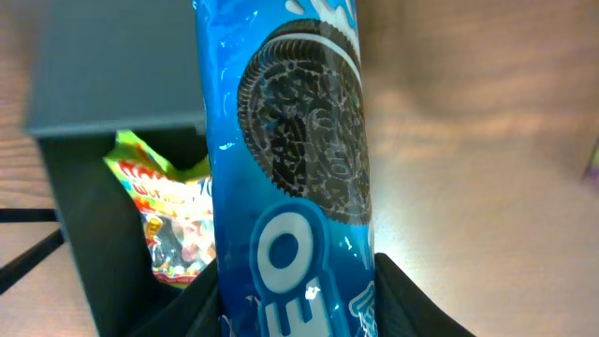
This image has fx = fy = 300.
Q: Along the viewing direction, how far away is the spot at (556, 274)? (Unit: inches)
A: 9.1 inches.
Q: distance from camera to the spot at (262, 29)? (Unit: inches)
A: 2.5 inches.
Q: From where this photo was taken, how far away is the spot at (495, 77)? (Unit: inches)
A: 7.9 inches.
Q: I'd like the distance from the camera to the spot at (226, 116). (Unit: inches)
A: 2.5 inches.
